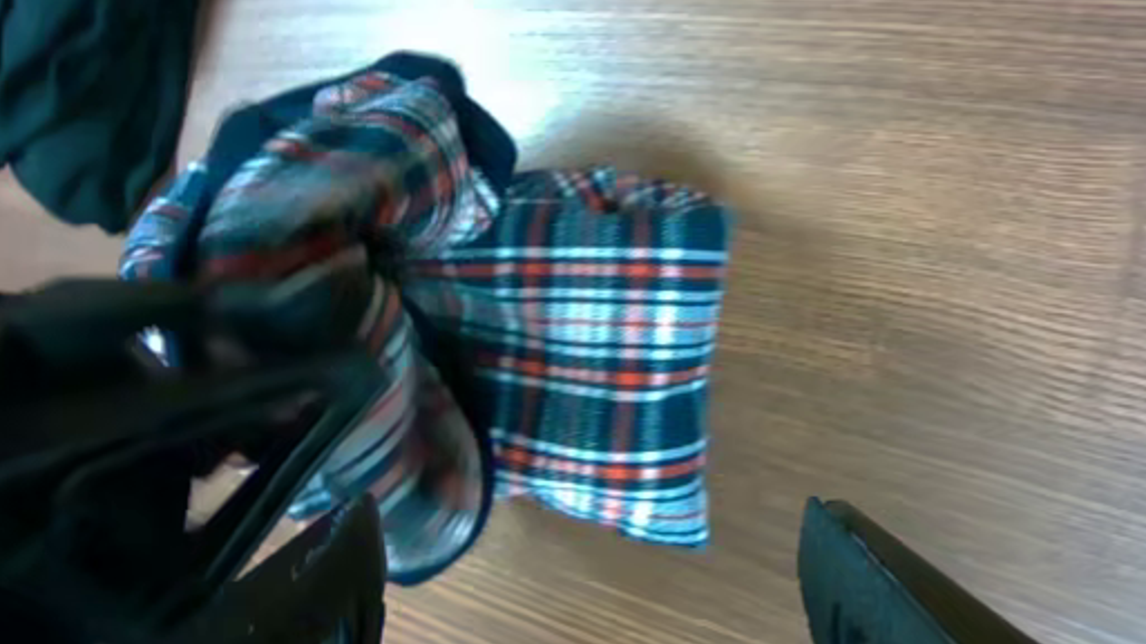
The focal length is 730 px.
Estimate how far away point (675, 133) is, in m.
0.314
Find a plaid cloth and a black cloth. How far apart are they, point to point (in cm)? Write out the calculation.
Plaid cloth: at (523, 291), depth ≈ 24.9 cm
Black cloth: at (48, 36), depth ≈ 40.4 cm
Difference across the image ≈ 31.8 cm
Depth difference = 40.4 − 24.9 = 15.5 cm
Distance = √(difference across the image² + depth difference²) = √(31.8² + 15.5²) = 35.4 cm
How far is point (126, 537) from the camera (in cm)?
15.0
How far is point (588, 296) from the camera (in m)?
0.242
